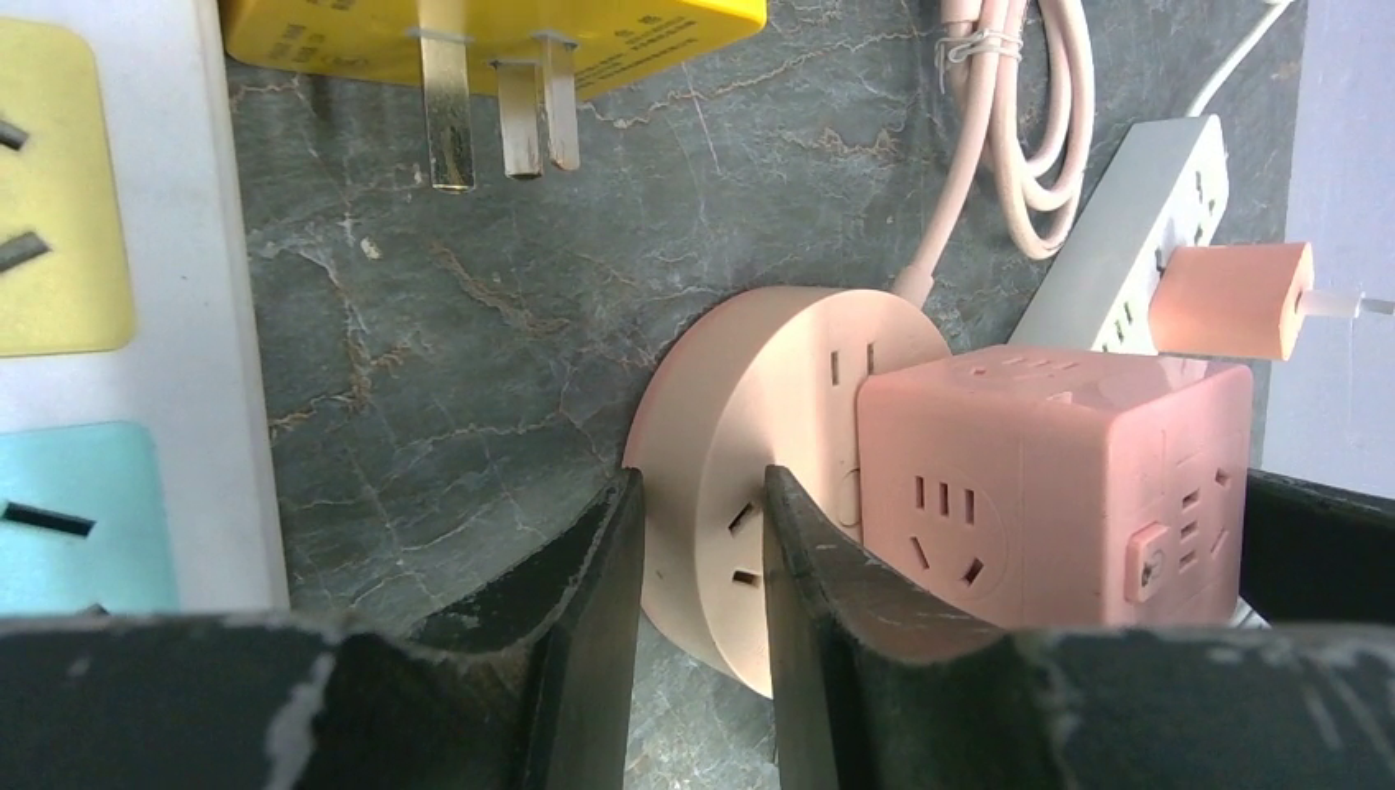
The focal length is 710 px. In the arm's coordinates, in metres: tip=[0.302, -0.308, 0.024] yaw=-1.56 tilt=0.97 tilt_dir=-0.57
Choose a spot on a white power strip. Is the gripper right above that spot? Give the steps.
White power strip: at (1155, 209)
Where the gripper would land: (699, 486)
Offset right in the image ~ 0.219 m
Offset up in the image ~ 0.075 m
Image right, in the arm's axes = (cos(yaw), sin(yaw)) = (cos(-1.56), sin(-1.56)) = (0.011, -1.000)
Image up, in the arm's axes = (-sin(yaw), cos(yaw)) = (1.000, 0.011)
Move = offset right * image right + offset up * image up = 0.219 * (0.011, -1.000) + 0.075 * (1.000, 0.011) = (0.077, -0.218) m
Goal = tip + move = (0.302, -0.308) + (0.077, -0.218) = (0.379, -0.526) m
Distance to move = sqrt(0.077**2 + (-0.218)**2) = 0.231 m
Lined up (within 0.02 m)? 0.231 >= 0.02, so no
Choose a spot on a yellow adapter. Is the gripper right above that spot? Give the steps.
Yellow adapter: at (573, 48)
Where the gripper would land: (699, 486)
Offset right in the image ~ -0.037 m
Offset up in the image ~ 0.074 m
Image right, in the arm's axes = (cos(yaw), sin(yaw)) = (cos(-1.56), sin(-1.56)) = (0.011, -1.000)
Image up, in the arm's axes = (-sin(yaw), cos(yaw)) = (1.000, 0.011)
Move = offset right * image right + offset up * image up = -0.037 * (0.011, -1.000) + 0.074 * (1.000, 0.011) = (0.074, 0.038) m
Goal = tip + move = (0.302, -0.308) + (0.074, 0.038) = (0.376, -0.270) m
Distance to move = sqrt(0.074**2 + 0.038**2) = 0.083 m
Lined up (within 0.02 m)? 0.083 >= 0.02, so no
